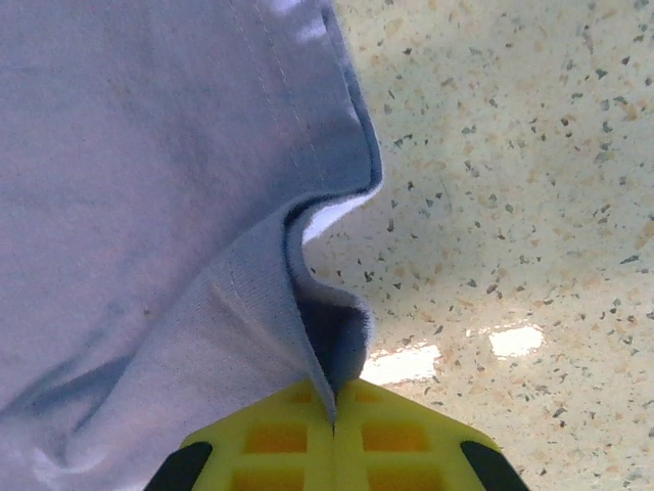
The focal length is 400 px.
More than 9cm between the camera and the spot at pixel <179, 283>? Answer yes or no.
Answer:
Yes.
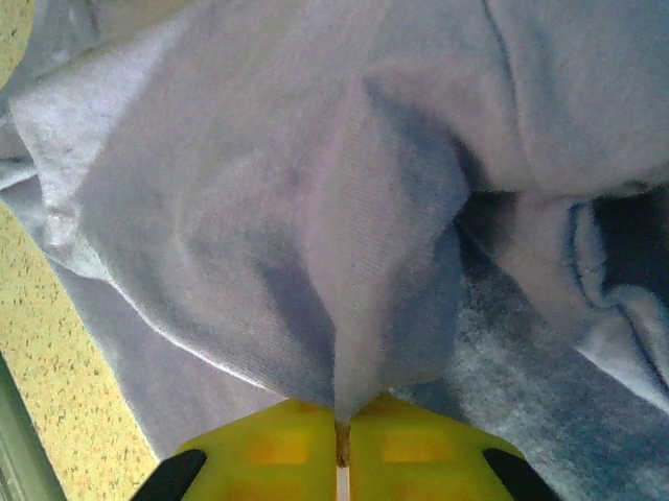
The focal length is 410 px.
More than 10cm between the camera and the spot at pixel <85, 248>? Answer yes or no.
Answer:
Yes.
